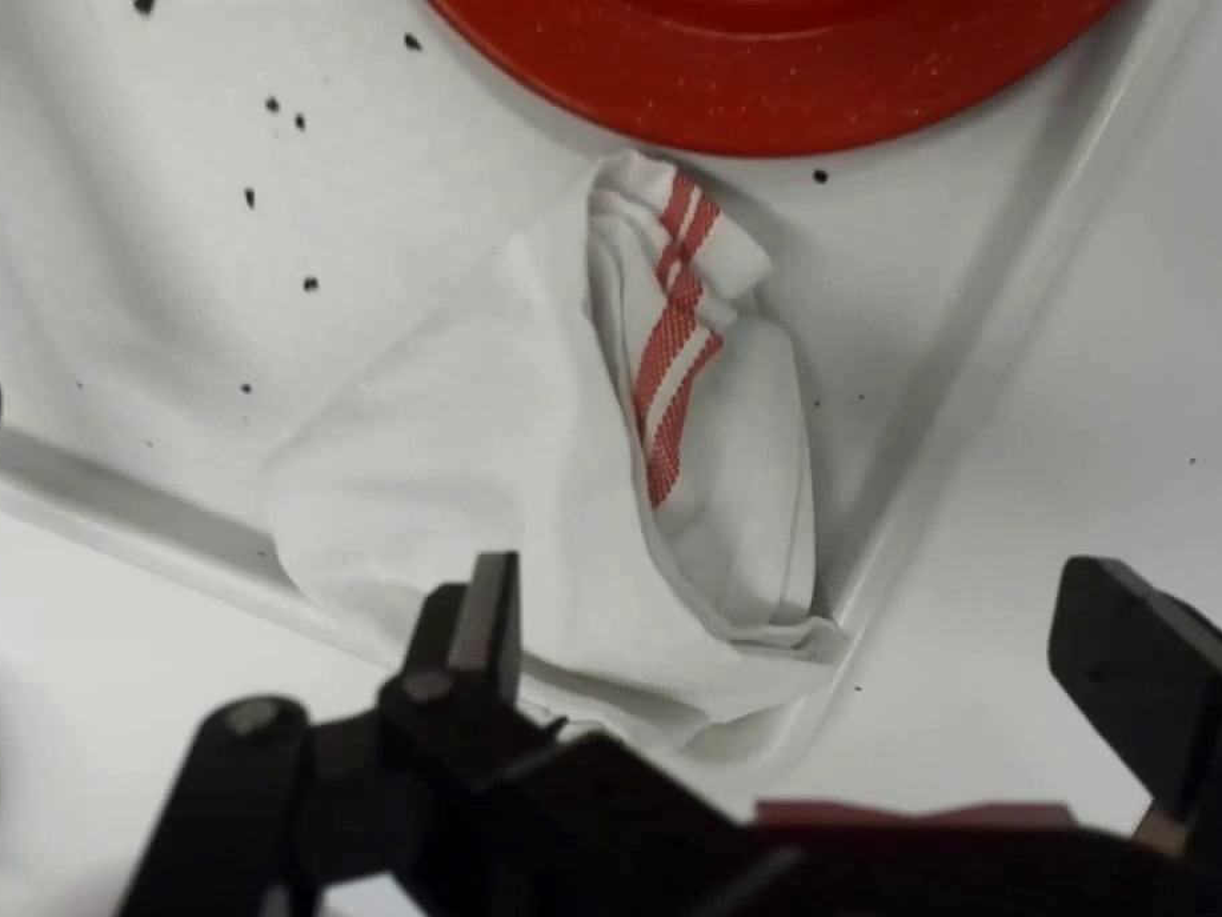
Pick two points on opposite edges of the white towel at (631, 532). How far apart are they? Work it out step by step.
Actual span: about 16.1 cm
Edge pixels: (435, 311), (783, 703)
Apparent span = sqrt((783 - 435)^2 + (703 - 311)^2) = 524 px
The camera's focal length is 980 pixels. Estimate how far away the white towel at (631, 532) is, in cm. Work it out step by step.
Distance from the camera = focal length * actual span / apparent span = 980 * 16.1 / 524 = 30.1 cm
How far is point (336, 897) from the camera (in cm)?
36.7
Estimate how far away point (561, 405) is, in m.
0.279
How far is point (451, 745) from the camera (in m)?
0.104
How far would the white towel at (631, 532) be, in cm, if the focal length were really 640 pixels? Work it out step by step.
Distance from the camera = focal length * actual span / apparent span = 640 * 16.1 / 524 = 19.7 cm
